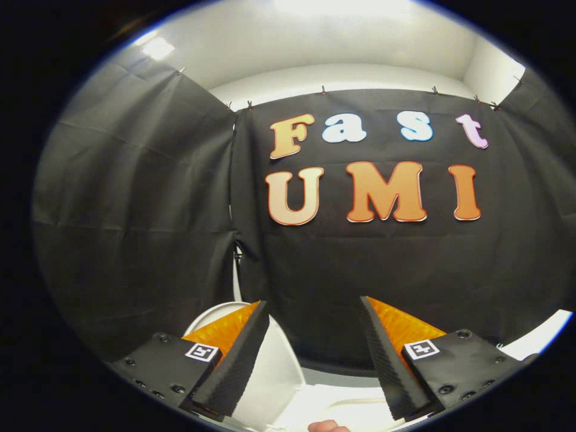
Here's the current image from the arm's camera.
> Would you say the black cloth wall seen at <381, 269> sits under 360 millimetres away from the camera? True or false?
False.
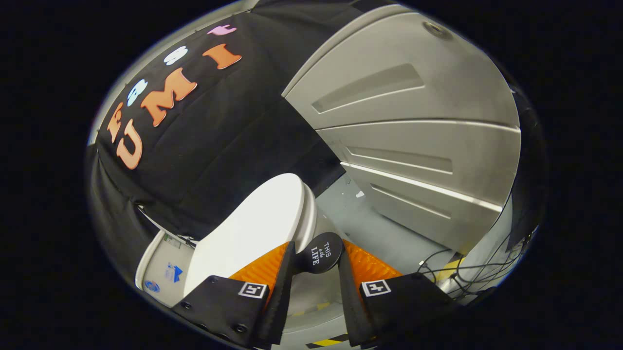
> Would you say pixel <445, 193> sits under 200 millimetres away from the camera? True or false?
True.
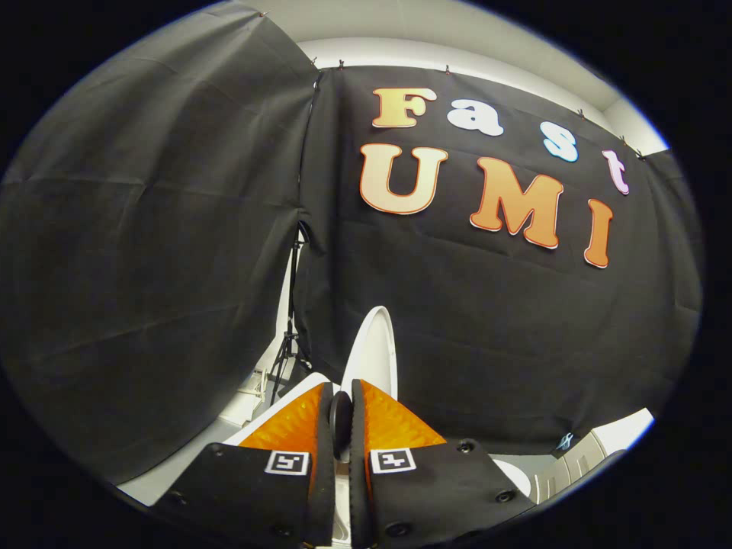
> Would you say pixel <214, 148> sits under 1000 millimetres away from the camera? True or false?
True.
